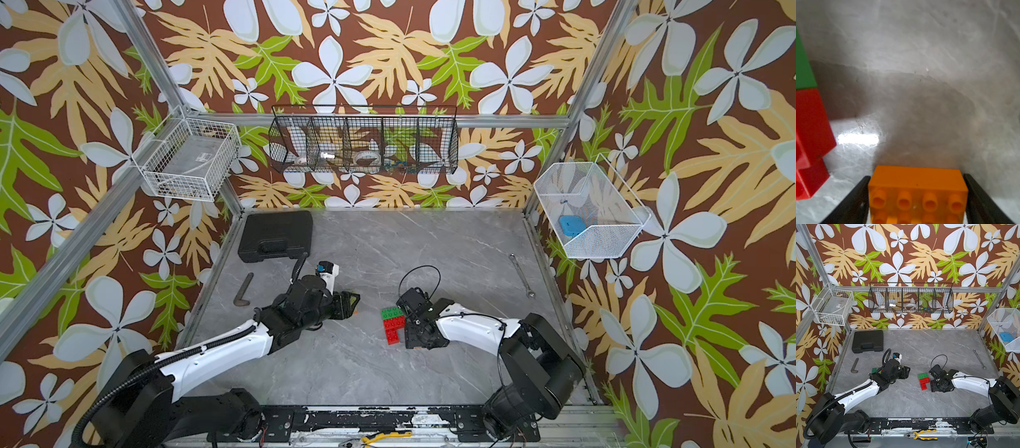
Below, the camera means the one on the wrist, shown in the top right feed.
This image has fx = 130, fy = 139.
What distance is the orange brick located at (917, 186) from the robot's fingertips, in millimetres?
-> 15 mm
